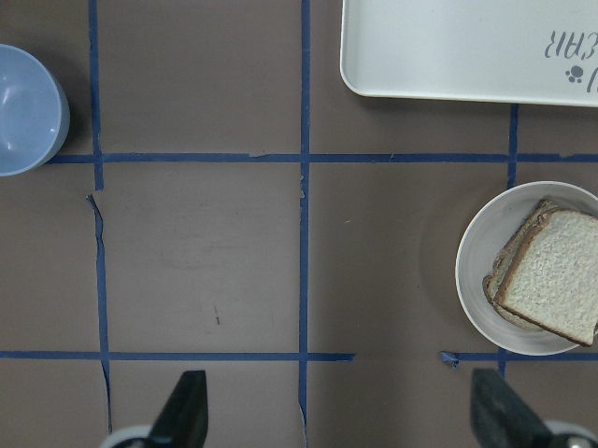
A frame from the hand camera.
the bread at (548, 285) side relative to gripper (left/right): right
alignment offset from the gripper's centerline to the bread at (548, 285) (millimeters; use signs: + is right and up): (265, -44)
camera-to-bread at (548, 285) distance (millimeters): 485
